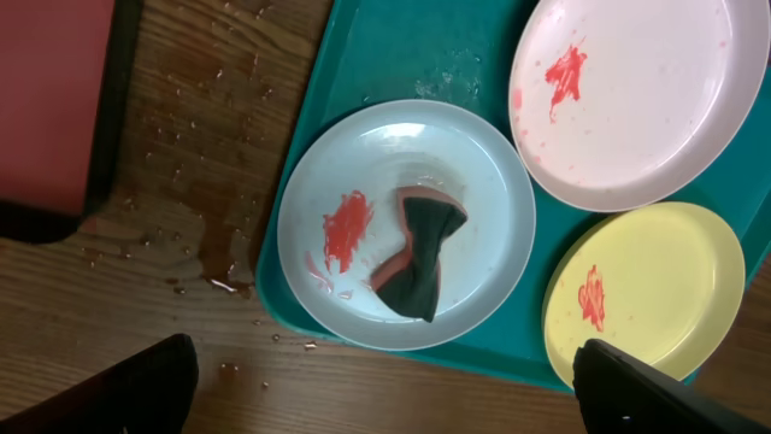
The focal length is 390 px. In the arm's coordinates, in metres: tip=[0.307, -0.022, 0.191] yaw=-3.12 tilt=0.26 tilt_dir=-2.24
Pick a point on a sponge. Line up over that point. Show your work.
Sponge: at (431, 216)
Where the gripper would land: (340, 196)
Gap right in the image ≈ 0.060 m
Gap up in the image ≈ -0.009 m
Image right, in the arm's axes = (cos(yaw), sin(yaw)) = (cos(-3.12), sin(-3.12)) = (-1.000, -0.022)
Image up, in the arm's axes = (-sin(yaw), cos(yaw)) = (0.022, -1.000)
Move = gap right · image right + gap up · image up = 0.060 · (-1.000, -0.022) + (-0.009) · (0.022, -1.000) = (-0.060, 0.008) m
Goal = tip + move = (0.307, -0.022) + (-0.060, 0.008) = (0.247, -0.014) m
Length of the move = √((-0.060)² + 0.008²) = 0.061 m
Lined up to begin with (within 0.02 m)? 0.061 ≥ 0.02, so no
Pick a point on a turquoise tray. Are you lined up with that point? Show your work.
Turquoise tray: at (400, 44)
Where the gripper would land: (340, 196)
Gap right in the image ≈ 0.041 m
Gap up in the image ≈ 0.103 m
Image right, in the arm's axes = (cos(yaw), sin(yaw)) = (cos(-3.12), sin(-3.12)) = (-1.000, -0.022)
Image up, in the arm's axes = (-sin(yaw), cos(yaw)) = (0.022, -1.000)
Move = gap right · image right + gap up · image up = 0.041 · (-1.000, -0.022) + 0.103 · (0.022, -1.000) = (-0.039, -0.104) m
Goal = tip + move = (0.307, -0.022) + (-0.039, -0.104) = (0.268, -0.126) m
Length of the move = √((-0.039)² + (-0.104)²) = 0.111 m
Lined up (within 0.02 m)? 0.111 ≥ 0.02, so no
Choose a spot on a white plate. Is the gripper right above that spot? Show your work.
White plate: at (407, 142)
Where the gripper would land: (340, 196)
Gap right in the image ≈ 0.048 m
Gap up in the image ≈ 0.038 m
Image right, in the arm's axes = (cos(yaw), sin(yaw)) = (cos(-3.12), sin(-3.12)) = (-1.000, -0.022)
Image up, in the arm's axes = (-sin(yaw), cos(yaw)) = (0.022, -1.000)
Move = gap right · image right + gap up · image up = 0.048 · (-1.000, -0.022) + 0.038 · (0.022, -1.000) = (-0.047, -0.039) m
Goal = tip + move = (0.307, -0.022) + (-0.047, -0.039) = (0.260, -0.061) m
Length of the move = √((-0.047)² + (-0.039)²) = 0.061 m
Lined up (within 0.02 m)? 0.061 ≥ 0.02, so no
